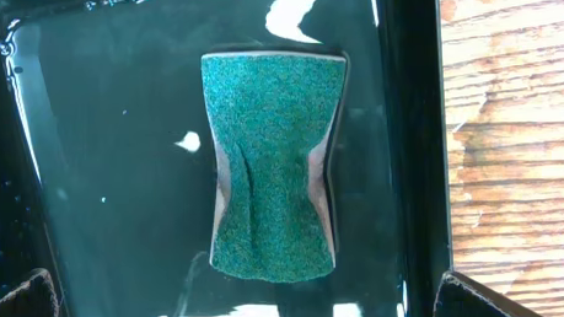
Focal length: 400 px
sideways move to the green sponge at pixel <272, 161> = Right by 11 mm.
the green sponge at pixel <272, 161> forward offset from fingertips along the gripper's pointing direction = 67 mm.
